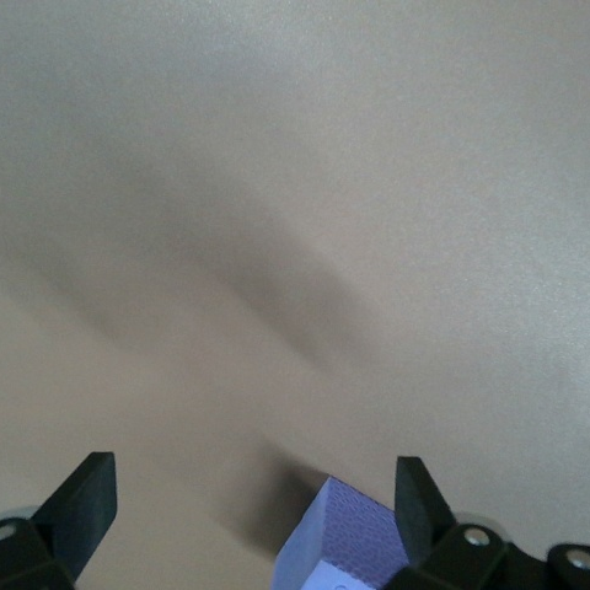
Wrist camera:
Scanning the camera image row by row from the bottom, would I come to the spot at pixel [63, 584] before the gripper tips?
yes
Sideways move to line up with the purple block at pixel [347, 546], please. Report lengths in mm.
37 millimeters right
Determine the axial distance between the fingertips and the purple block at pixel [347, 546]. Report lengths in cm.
3.8 centimeters
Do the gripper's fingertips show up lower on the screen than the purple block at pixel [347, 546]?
no
